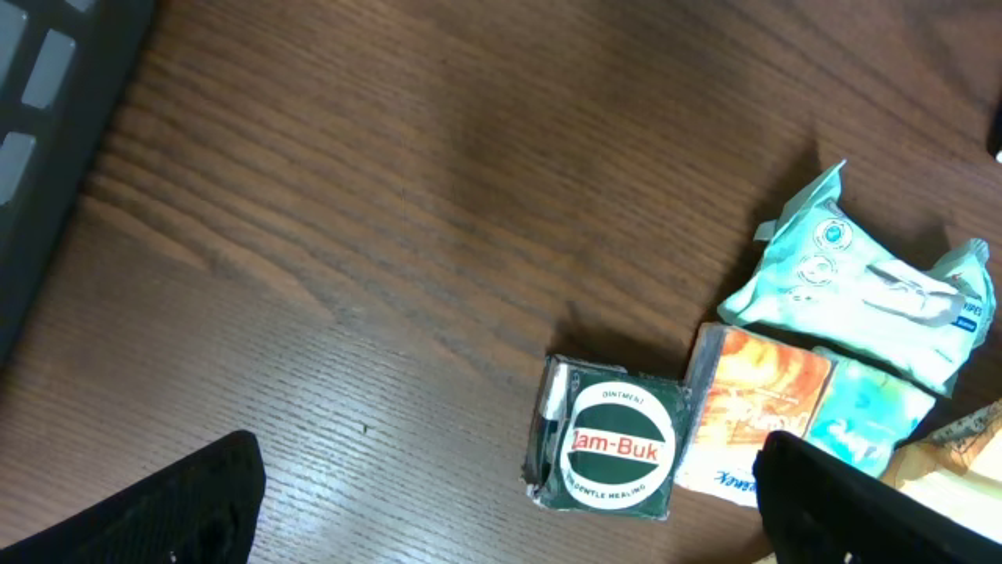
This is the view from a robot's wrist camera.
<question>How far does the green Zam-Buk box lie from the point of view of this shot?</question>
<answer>0.214 meters</answer>
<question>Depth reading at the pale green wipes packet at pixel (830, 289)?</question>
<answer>0.212 meters</answer>
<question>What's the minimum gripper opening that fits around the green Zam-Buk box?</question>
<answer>0.065 meters</answer>
